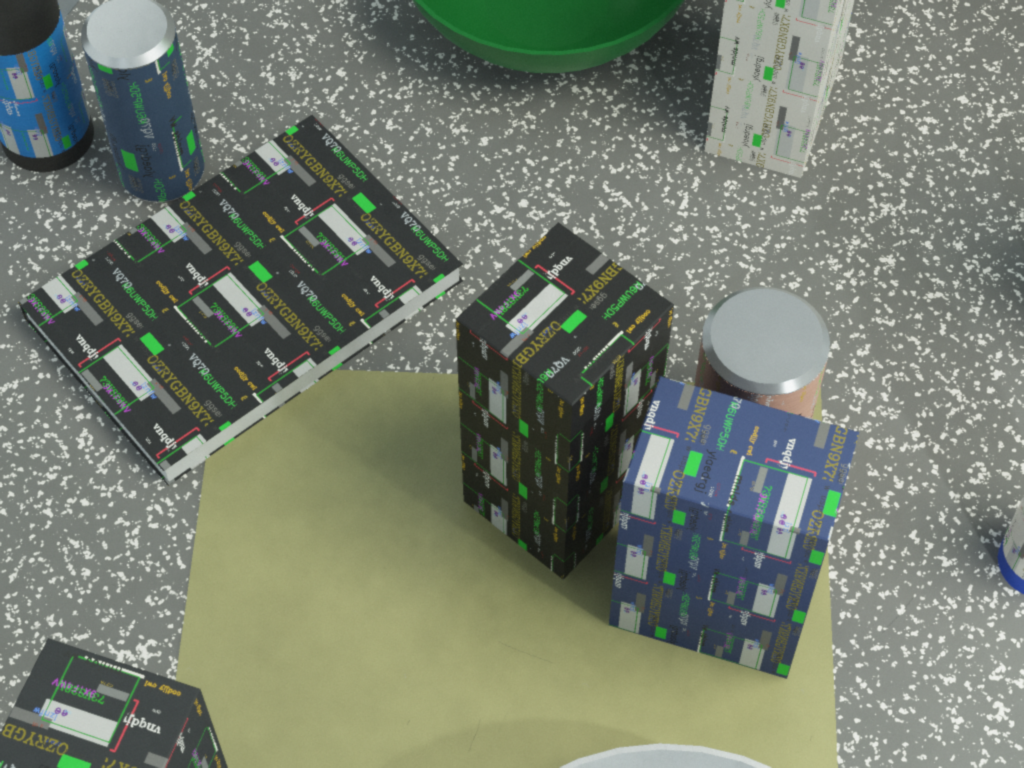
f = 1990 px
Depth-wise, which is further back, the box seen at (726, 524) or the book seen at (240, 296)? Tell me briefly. Probably the book.
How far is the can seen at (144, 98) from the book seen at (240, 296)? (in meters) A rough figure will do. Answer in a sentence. My estimate is 0.13 m.
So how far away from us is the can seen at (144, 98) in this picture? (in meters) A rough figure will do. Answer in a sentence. It's about 1.13 m away.
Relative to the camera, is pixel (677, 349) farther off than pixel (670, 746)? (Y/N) Y.
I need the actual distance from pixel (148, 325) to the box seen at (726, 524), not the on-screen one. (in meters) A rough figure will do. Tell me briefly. Around 0.39 m, point to point.
